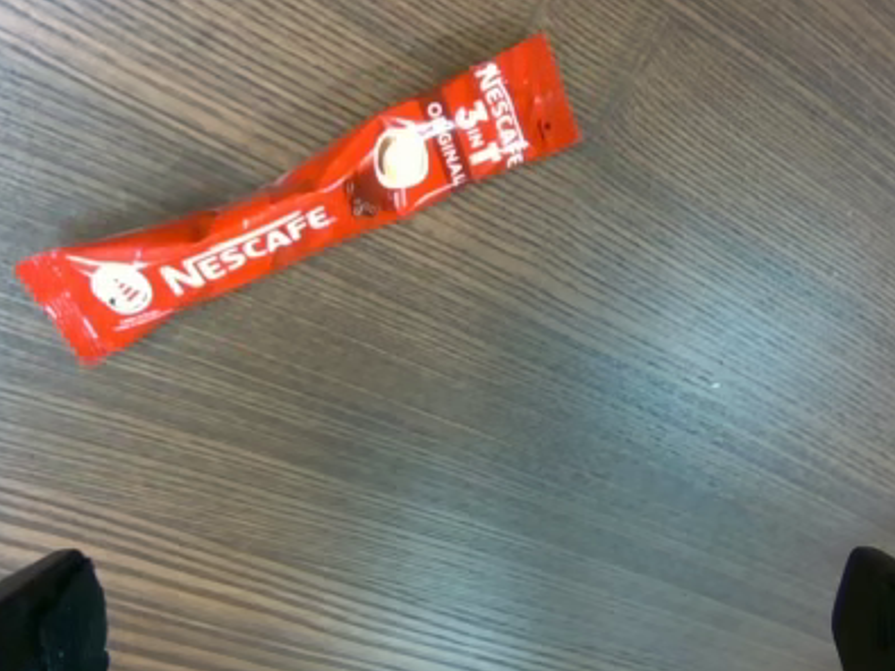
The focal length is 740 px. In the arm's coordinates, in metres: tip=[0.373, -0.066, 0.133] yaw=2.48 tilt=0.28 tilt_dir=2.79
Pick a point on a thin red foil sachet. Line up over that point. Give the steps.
Thin red foil sachet: at (492, 121)
Going straight down, the gripper lands at: (345, 273)
Error right in the image ≈ 0.043 m
Error up in the image ≈ 0.046 m
Image right, in the arm's axes = (cos(yaw), sin(yaw)) = (cos(2.48), sin(2.48)) = (-0.789, 0.614)
Image up, in the arm's axes = (-sin(yaw), cos(yaw)) = (-0.614, -0.789)
Move = error right × image right + error up × image up = 0.043 × (-0.789, 0.614) + 0.046 × (-0.614, -0.789) = (-0.062, -0.010) m
Goal = tip + move = (0.373, -0.066) + (-0.062, -0.010) = (0.311, -0.076) m
Distance to move = √((-0.062)² + (-0.010)²) = 0.063 m
Already lined up (within 0.02 m)? 0.063 ≥ 0.02, so no
